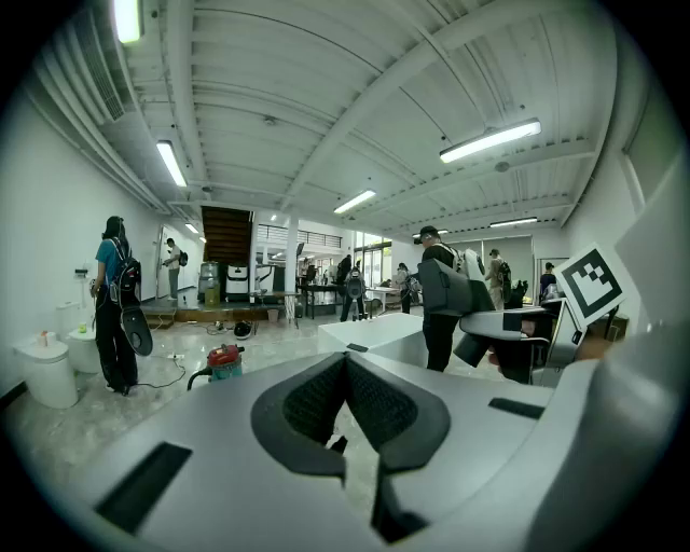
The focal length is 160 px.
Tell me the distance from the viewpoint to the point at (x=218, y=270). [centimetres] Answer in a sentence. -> Along the camera's viewing axis, the point at (x=218, y=270) is 388.6 centimetres out.
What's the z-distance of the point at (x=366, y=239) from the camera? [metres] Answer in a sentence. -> The camera sees the point at (x=366, y=239) at a depth of 6.336 metres.
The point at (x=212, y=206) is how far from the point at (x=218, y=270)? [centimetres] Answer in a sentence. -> A straight line from the point at (x=218, y=270) to the point at (x=212, y=206) would be 170.6 centimetres long.
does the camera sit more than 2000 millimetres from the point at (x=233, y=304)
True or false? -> True.
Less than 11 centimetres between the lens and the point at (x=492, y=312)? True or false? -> False.
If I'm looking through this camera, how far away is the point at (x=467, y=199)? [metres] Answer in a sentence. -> The distance between the lens and the point at (x=467, y=199) is 3.145 metres.
